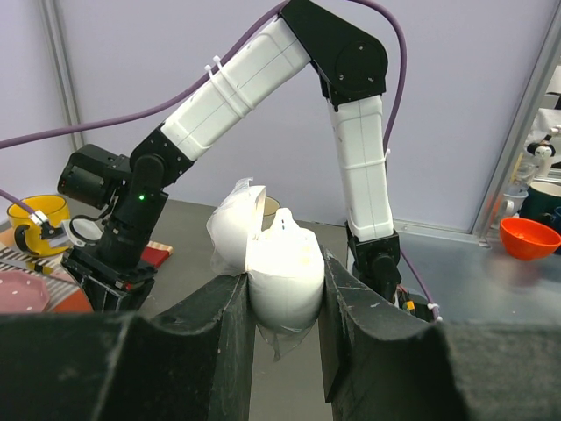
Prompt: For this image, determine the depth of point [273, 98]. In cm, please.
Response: 75 centimeters

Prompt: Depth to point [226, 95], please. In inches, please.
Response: 15 inches

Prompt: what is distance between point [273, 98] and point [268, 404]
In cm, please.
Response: 58 centimeters

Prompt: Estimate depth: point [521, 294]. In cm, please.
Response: 62 centimeters

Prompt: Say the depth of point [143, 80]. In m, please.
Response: 0.79 meters

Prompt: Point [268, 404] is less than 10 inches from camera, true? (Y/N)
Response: N

